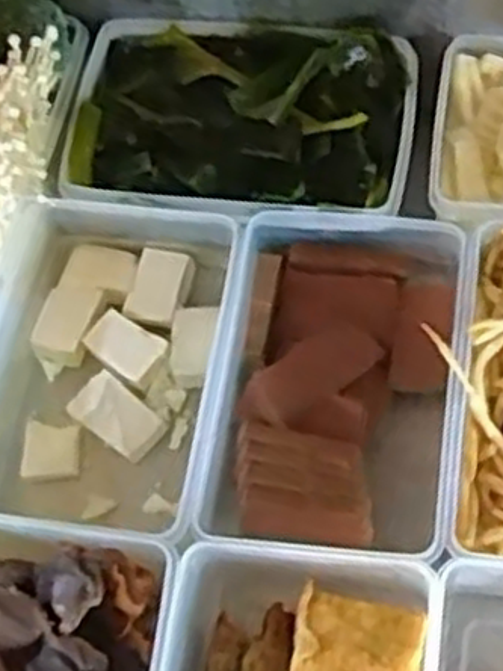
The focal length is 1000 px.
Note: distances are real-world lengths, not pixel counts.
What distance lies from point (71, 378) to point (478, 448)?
236 mm

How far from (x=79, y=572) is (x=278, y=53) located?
1.079 feet

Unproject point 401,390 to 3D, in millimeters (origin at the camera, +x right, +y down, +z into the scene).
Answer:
(84, 31, 554)

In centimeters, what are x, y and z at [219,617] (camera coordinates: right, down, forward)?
(-1.6, 14.2, 50.2)

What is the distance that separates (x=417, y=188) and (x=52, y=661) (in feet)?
1.046

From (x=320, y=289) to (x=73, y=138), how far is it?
6.69 inches

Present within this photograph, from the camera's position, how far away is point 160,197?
1.880 feet

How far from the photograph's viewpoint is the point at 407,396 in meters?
0.553

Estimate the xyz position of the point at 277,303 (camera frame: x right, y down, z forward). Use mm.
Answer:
(15, -18, 569)

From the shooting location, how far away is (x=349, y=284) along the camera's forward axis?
0.568 meters

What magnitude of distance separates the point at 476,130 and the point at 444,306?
0.110 meters

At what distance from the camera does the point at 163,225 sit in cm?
58.2

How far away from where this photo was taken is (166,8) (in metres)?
0.622

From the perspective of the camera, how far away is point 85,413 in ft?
1.814

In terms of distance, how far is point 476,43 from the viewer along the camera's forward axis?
1.957ft

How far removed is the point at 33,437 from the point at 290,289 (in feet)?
0.538

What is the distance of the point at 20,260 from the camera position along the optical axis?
0.569m

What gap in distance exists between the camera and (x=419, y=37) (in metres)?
0.600
